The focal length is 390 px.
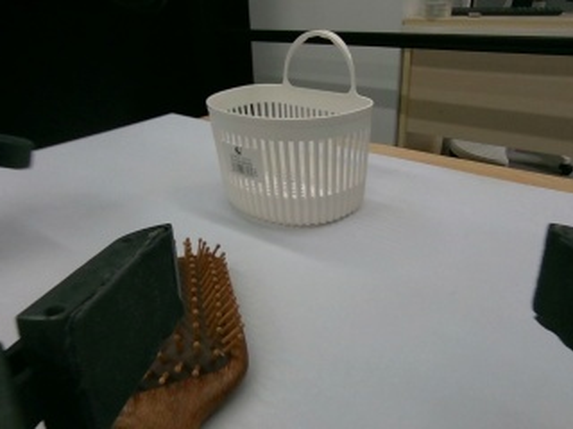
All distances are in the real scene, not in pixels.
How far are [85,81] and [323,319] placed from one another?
1028mm

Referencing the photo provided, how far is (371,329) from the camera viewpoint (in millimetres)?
237

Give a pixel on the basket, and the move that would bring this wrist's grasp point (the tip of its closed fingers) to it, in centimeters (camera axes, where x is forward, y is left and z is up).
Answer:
(290, 152), offset (20.6, 1.5, 5.6)

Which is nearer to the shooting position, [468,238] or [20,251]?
[468,238]

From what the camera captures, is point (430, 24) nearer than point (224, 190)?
No

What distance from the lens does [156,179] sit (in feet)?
1.550

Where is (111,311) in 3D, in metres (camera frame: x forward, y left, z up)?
(0.069, 0.029, -0.017)

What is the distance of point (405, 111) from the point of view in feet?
4.980

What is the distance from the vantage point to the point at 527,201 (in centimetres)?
37.1

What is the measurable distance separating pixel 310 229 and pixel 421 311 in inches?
5.19

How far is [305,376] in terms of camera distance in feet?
0.694

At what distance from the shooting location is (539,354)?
208mm

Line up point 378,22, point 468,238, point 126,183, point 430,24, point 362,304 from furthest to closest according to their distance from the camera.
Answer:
point 378,22 > point 430,24 > point 126,183 > point 468,238 > point 362,304

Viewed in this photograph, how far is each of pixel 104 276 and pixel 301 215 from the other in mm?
278

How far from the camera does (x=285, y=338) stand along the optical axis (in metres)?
0.237

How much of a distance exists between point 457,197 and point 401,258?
5.28 inches

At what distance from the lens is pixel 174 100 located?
1.309m

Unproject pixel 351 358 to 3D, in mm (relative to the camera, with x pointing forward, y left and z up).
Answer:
(219, -38, -82)
